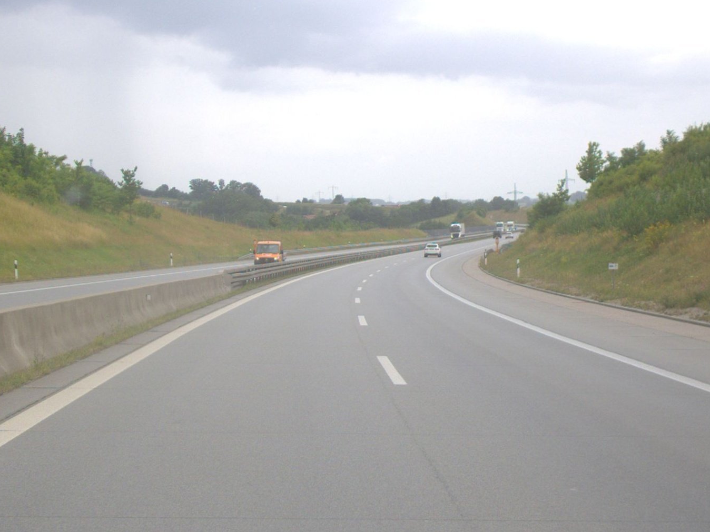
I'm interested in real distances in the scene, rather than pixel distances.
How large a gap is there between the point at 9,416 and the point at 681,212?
6546 centimetres

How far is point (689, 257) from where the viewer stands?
6474 cm

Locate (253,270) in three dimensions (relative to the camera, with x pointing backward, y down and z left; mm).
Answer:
(-71184, 168, 4014)

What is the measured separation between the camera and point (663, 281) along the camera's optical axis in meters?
59.5

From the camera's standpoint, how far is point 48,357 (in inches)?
917

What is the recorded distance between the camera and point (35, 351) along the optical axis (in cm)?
2290

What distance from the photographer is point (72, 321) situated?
26686 mm

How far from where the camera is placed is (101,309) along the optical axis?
3014 cm

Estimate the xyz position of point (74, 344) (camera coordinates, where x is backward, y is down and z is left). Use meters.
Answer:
(-25.84, 1.12, 4.04)

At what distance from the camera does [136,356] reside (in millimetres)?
25811

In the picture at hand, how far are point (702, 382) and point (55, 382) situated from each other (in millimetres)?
7897

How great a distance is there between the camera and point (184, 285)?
45.5 meters

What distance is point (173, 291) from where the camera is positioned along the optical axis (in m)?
42.8

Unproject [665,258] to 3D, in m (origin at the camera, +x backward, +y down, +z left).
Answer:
(-69.44, -0.30, -11.89)
